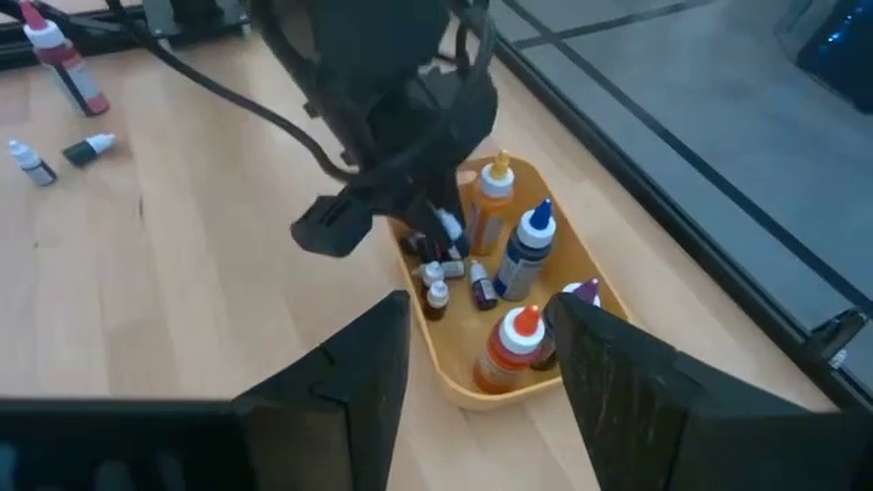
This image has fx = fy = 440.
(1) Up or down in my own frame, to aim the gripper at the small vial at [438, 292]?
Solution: down
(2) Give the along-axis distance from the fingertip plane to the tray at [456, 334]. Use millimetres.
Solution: 234 mm
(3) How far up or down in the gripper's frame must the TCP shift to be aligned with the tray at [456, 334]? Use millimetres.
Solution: down by 152 mm
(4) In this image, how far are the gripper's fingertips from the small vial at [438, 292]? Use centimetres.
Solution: 25.0 cm
